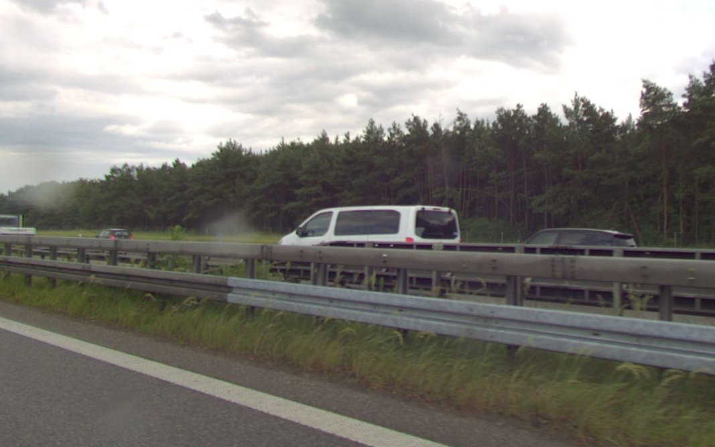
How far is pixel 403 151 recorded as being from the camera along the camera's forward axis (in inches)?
2860

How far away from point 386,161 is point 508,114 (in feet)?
53.8

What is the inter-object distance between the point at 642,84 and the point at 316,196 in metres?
40.1

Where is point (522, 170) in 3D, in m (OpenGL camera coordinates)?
(14.16, 4.42, -56.12)

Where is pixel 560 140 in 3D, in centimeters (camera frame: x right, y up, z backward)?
(1602, 635, -5129)

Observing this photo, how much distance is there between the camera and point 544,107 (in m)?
59.0

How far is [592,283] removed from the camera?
16.4 feet

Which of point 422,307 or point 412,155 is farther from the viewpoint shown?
point 412,155

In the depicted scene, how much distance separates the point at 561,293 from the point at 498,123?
52719 millimetres

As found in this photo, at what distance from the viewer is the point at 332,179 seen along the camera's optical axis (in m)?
77.4

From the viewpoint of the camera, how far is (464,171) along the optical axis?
64.3 meters

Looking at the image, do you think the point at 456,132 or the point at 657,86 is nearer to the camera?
the point at 657,86

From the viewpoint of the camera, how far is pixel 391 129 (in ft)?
242

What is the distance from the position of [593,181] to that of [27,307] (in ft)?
162

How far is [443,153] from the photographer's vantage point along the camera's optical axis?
62.5m

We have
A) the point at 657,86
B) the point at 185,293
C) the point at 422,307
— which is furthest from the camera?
the point at 657,86

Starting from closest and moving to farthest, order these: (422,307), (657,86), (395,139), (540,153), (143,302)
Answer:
1. (422,307)
2. (143,302)
3. (657,86)
4. (540,153)
5. (395,139)

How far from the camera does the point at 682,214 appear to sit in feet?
175

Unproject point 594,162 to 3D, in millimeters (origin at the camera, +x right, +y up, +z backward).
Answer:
(18110, 4502, -49448)

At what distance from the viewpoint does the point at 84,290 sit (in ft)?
37.6

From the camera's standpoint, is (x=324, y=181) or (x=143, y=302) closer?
(x=143, y=302)

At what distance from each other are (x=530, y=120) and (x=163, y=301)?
162 ft

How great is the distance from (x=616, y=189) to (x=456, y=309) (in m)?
49.7
